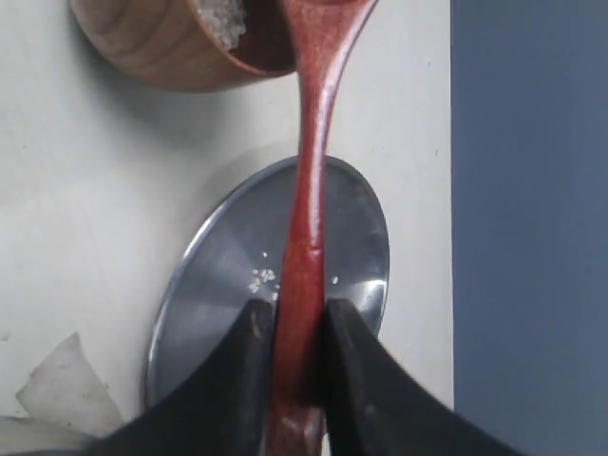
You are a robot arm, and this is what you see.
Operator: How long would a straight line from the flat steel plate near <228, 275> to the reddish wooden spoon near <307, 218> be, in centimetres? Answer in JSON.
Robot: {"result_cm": 15.0}
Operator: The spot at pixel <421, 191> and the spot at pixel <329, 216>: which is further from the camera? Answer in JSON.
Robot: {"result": "spot at pixel <421, 191>"}
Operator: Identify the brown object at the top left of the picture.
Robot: A wooden-looking bowl or cup
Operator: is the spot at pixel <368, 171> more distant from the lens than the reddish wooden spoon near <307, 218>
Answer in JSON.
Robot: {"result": true}
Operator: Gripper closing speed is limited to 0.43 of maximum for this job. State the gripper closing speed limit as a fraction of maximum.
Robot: 0.43 of maximum
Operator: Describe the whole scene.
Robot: A glossy reddish-brown utensil runs down the middle of the view, with its lower end between dark gripper fingers. Behind it, a round grey metallic plate and a brown wooden-looking bowl sit on a pale surface. A plain blue-grey area fills the right side.
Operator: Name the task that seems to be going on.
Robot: Moving a utensil with the gripper
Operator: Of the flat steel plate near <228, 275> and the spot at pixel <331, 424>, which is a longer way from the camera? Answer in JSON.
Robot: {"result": "flat steel plate near <228, 275>"}
